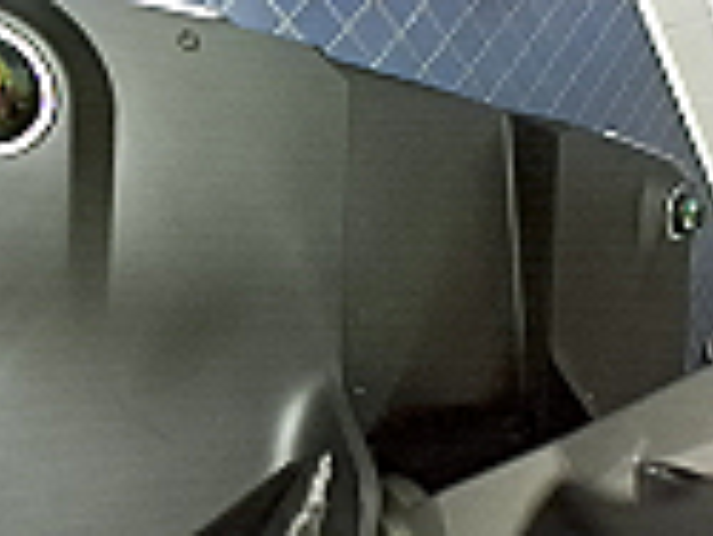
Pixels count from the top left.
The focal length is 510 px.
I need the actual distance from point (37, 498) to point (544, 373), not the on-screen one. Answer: Straight line: 13.5 inches.
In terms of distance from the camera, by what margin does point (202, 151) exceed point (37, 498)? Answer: 1.6 inches behind.
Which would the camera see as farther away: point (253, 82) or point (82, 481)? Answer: It's point (253, 82).
